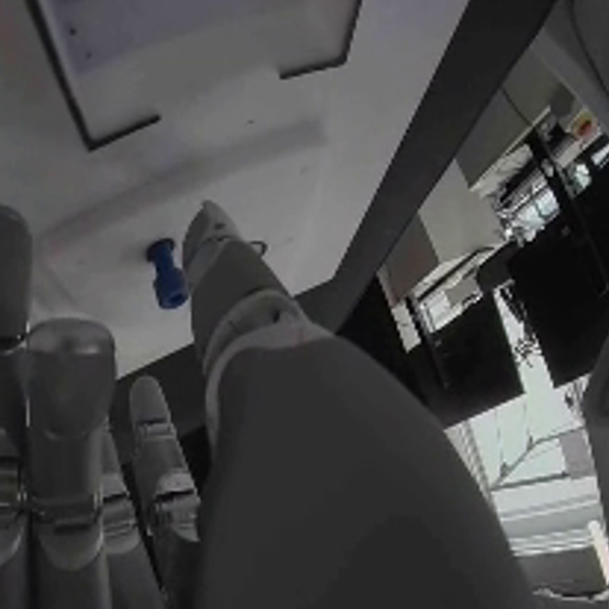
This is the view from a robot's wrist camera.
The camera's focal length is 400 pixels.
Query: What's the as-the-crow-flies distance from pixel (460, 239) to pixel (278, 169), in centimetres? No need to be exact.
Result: 156 cm
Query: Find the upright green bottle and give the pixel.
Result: I can't find the upright green bottle in this picture.
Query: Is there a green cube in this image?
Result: no
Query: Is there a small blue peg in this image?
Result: yes
